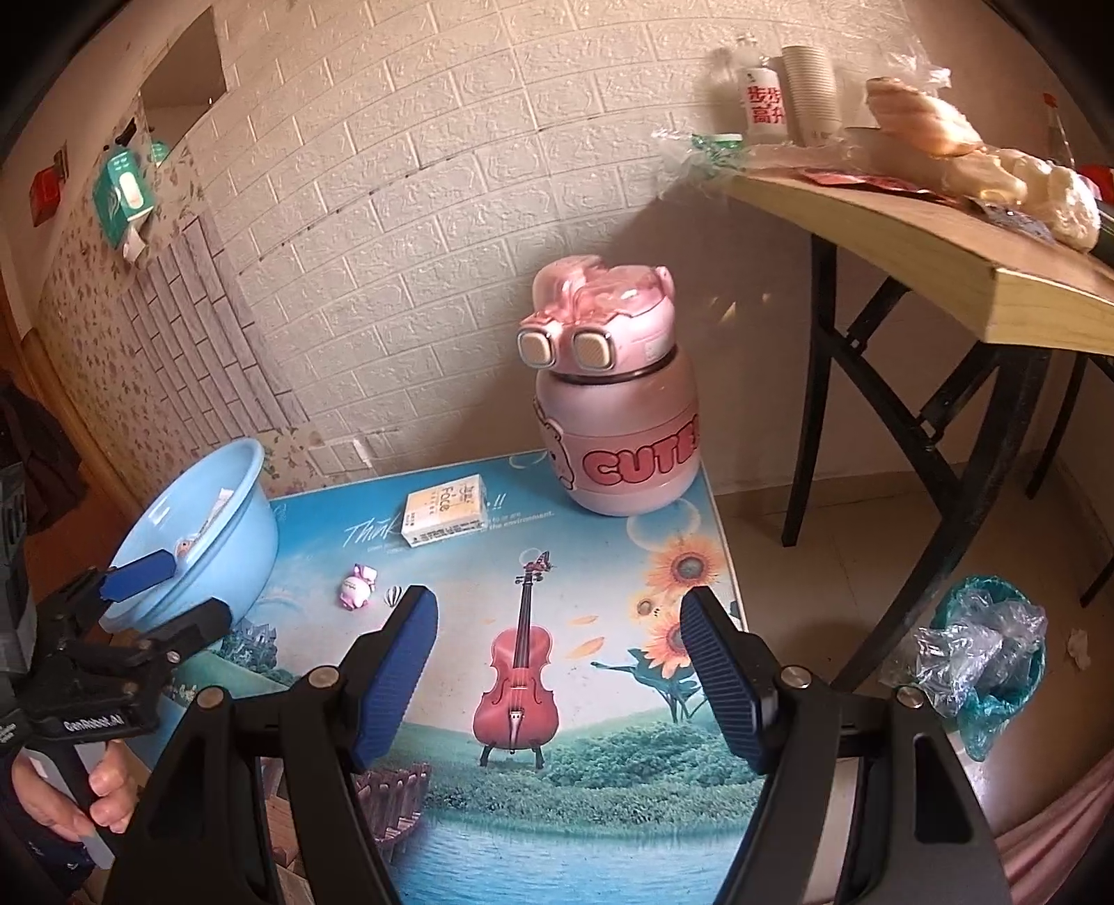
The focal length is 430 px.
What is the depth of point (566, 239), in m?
0.59
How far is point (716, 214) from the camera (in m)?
0.53
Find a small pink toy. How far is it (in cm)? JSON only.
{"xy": [357, 589], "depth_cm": 27.2}
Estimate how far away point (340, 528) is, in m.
0.36
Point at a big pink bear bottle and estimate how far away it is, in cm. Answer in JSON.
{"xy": [617, 388], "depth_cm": 22.6}
